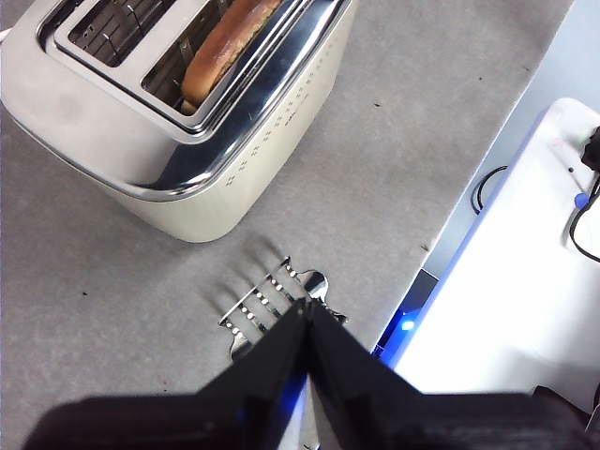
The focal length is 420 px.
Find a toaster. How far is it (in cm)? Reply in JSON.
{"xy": [95, 67], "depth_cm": 24.9}
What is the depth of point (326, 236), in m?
0.43
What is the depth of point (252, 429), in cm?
6.2
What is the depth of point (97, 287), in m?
0.40
